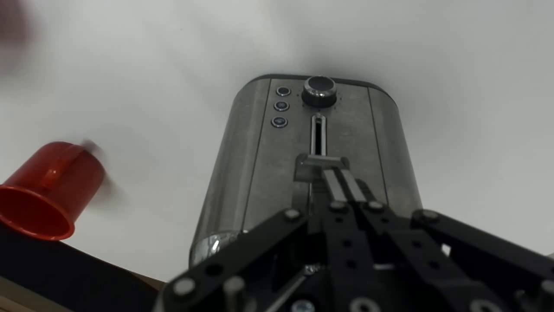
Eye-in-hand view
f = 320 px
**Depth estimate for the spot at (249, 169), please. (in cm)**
19.5 cm

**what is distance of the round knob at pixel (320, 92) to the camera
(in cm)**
23.4 cm

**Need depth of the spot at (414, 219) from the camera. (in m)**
0.122 m

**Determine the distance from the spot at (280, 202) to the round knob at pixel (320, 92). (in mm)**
97 mm

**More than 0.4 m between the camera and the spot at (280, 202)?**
No

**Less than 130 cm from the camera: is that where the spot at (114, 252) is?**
Yes

